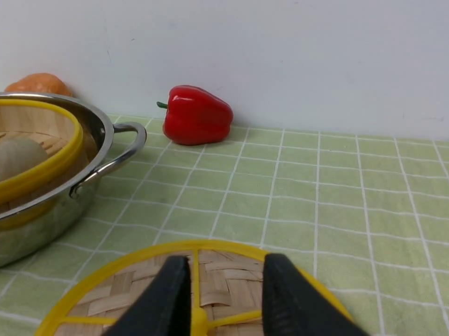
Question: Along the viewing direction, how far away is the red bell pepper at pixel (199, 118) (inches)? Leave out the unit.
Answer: 20.1

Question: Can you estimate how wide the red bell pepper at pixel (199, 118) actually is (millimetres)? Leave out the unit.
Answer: 83

